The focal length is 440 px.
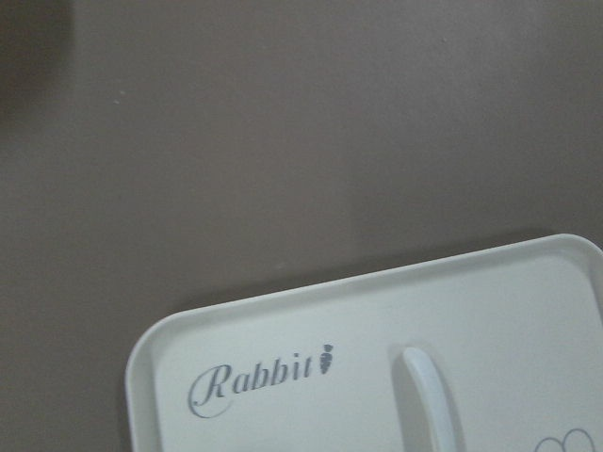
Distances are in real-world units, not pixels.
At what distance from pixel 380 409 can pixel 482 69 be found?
0.242 m

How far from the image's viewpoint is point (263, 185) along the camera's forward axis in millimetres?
281

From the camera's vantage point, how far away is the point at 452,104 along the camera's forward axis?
1.002 feet

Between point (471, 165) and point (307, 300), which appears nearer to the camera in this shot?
point (307, 300)

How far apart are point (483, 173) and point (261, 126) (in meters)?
0.154

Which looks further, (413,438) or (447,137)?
(447,137)

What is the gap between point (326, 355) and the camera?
265 millimetres

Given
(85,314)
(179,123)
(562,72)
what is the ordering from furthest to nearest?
(562,72) > (179,123) > (85,314)

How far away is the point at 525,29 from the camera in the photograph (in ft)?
1.059

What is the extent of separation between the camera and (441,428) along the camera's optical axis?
10.26 inches

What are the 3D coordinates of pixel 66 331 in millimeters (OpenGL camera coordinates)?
(-136, -60, -253)

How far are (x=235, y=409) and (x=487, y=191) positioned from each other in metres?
0.214

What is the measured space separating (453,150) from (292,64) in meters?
0.124

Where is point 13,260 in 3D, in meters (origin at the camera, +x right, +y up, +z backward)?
(-0.169, -0.019, -0.257)

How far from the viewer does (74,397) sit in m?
0.248

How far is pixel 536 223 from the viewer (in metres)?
0.297

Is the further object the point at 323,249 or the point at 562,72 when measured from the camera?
the point at 562,72

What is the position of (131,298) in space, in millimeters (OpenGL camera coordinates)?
(-101, -42, -260)

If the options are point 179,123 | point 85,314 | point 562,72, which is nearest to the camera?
point 85,314

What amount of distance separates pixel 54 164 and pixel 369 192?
0.198 metres

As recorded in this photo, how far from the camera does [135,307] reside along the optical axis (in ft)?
0.852

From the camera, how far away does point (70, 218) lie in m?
0.264

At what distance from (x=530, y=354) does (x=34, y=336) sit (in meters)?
0.302
